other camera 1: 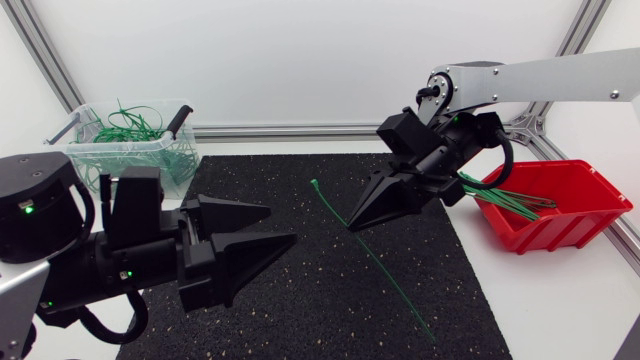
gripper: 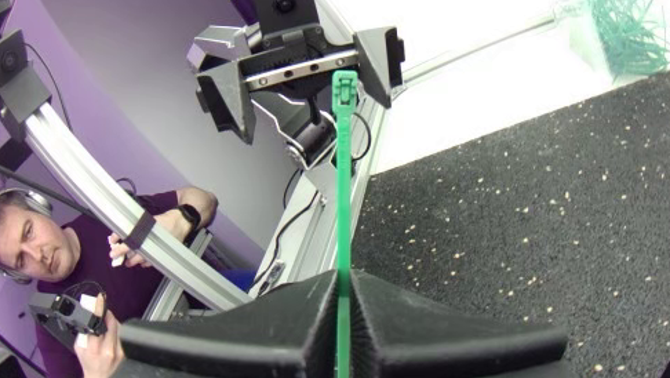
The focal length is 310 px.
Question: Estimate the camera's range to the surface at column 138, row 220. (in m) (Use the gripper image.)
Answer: about 0.240 metres

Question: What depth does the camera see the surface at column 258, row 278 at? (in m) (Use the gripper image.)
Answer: about 0.521 metres

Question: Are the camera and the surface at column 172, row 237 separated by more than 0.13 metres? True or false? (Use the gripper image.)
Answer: true

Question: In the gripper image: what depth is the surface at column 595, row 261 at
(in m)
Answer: about 0.199 metres

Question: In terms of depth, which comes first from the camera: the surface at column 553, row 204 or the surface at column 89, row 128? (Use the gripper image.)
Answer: the surface at column 553, row 204

